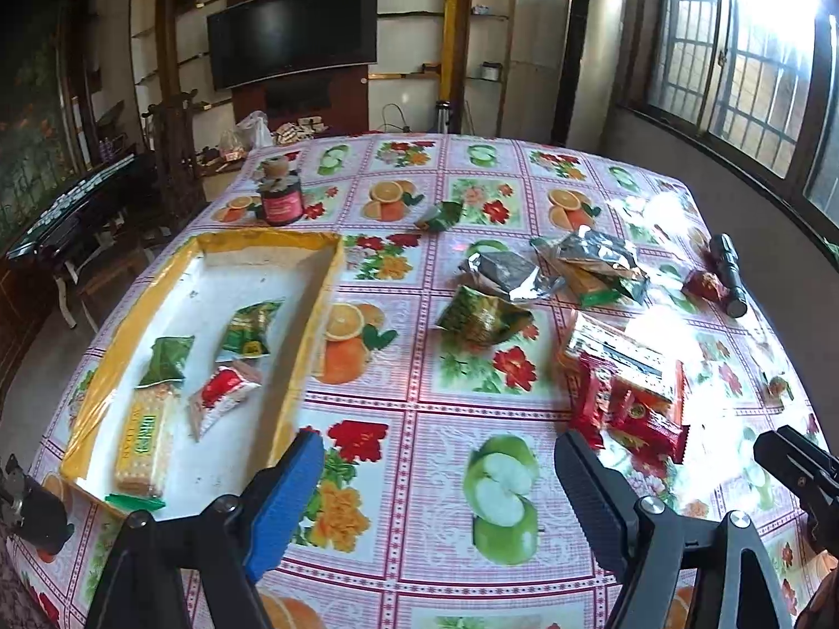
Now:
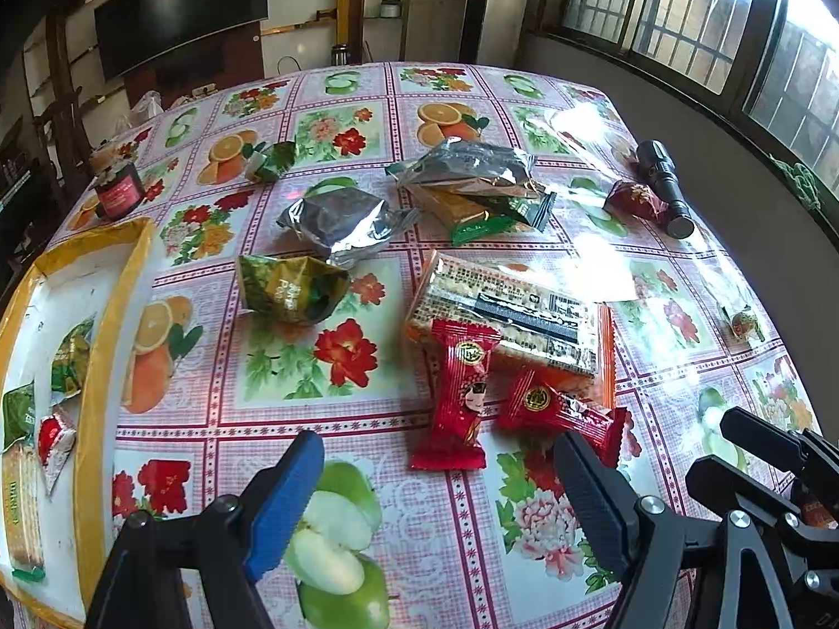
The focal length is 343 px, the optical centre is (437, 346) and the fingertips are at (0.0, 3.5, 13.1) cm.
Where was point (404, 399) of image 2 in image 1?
[554, 402]
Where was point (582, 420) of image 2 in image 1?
[662, 429]
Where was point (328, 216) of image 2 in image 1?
[502, 271]
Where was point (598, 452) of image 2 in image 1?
[669, 450]
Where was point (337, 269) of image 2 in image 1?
[522, 310]
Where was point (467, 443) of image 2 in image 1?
[597, 433]
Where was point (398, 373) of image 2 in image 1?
[550, 386]
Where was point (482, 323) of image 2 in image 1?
[609, 359]
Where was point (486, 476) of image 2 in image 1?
[603, 457]
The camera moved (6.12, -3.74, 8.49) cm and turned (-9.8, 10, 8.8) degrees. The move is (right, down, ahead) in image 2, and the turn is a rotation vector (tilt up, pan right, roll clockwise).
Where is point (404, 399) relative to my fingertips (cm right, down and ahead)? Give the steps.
Same point in image 1: (554, 402)
Lens distortion: too large to triangulate
Estimated depth: about 16.7 cm
Right of the camera = (x - centre x) * depth / focal length = (404 - 437) * 16.7 / 343 = -1.6 cm
Down from the camera = (y - centre y) * depth / focal length = (399 - 346) * 16.7 / 343 = 2.6 cm
Offset = (right, down, depth) - fingertips = (-1.6, 2.6, 16.7) - (0.0, 3.5, 13.1) = (-1.6, -0.9, 3.6) cm
Between the fingers? no
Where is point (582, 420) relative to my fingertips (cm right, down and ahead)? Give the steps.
Same point in image 1: (662, 429)
Lens distortion: noticeable, but triangulation still works here
Corrected for the turn = (662, 429) rotated by (9.8, -10, -8.8) degrees = (586, 337)
Shift in y = 337 - 420 = -83 px
Pixels from centre = 337 - 346 = -9 px
Depth = (focal length * move down - pixels from centre * move ahead) / shift = (343 * (-3.74) - (-9) * 8.49) / (-83) = (-1282.82 - (-76.41)) / (-83) = -1206.41 / (-83) = 14.5 cm
Right of the camera: about 6.7 cm
Down from the camera: about 3.4 cm
Offset = (right, down, depth) - fingertips = (6.7, 3.4, 14.5) - (0.0, 3.5, 13.1) = (6.7, -0.1, 1.4) cm
Between the fingers? no
